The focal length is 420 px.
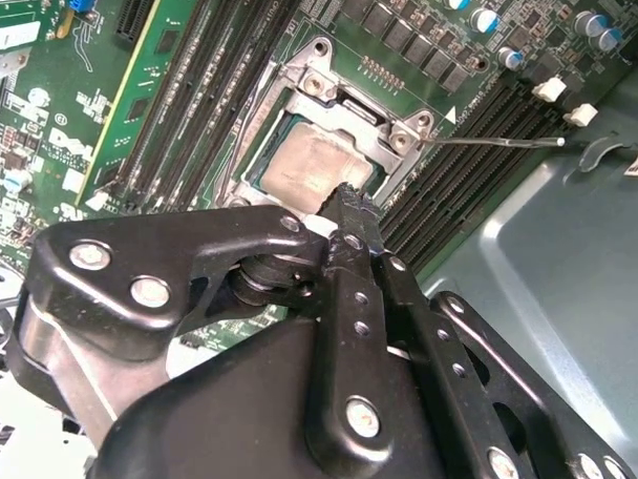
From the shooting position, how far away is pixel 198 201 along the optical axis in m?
0.210

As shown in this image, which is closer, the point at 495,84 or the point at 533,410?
the point at 533,410

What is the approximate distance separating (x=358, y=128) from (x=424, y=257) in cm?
8.6

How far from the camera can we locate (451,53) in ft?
0.566

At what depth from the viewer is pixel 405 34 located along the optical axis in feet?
0.536

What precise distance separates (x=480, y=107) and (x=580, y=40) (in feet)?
0.153

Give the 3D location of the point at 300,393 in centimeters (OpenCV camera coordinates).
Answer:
(-0.3, 2.6, 6.9)

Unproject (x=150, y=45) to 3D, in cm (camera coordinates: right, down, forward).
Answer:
(-5.9, -6.8, 14.4)

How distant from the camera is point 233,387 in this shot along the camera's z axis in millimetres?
64

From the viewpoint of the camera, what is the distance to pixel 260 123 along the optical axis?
7.34 inches

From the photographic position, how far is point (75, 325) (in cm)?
6.5

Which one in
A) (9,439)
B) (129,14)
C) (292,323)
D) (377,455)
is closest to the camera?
(377,455)

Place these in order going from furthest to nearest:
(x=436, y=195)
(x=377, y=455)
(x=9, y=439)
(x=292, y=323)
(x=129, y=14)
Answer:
(x=9, y=439)
(x=436, y=195)
(x=129, y=14)
(x=292, y=323)
(x=377, y=455)

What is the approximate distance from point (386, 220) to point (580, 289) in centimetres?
9.2

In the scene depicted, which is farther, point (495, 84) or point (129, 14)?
point (495, 84)

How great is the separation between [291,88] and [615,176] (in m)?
0.140

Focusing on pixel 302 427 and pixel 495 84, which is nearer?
pixel 302 427

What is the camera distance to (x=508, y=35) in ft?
0.558

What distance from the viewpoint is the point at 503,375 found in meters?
0.100

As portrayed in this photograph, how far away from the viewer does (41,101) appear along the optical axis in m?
0.178

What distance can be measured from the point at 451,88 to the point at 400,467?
0.155 metres

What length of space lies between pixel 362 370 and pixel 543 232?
15.5 cm

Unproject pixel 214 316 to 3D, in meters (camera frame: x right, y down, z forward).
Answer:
(-0.025, 0.019, 0.101)
